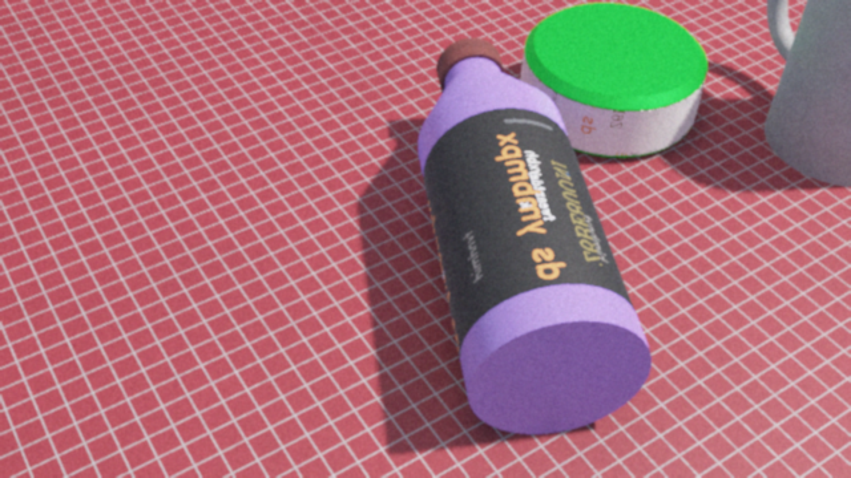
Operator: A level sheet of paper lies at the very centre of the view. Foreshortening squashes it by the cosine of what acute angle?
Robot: 45 deg.
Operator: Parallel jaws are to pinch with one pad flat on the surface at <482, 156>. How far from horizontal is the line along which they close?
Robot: 66 deg.
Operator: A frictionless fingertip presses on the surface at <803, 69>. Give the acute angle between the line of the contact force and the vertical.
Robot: 90 deg.
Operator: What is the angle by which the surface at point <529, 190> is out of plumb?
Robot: 90 deg.
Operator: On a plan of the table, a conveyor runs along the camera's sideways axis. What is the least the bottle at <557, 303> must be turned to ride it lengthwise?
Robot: 82 deg.
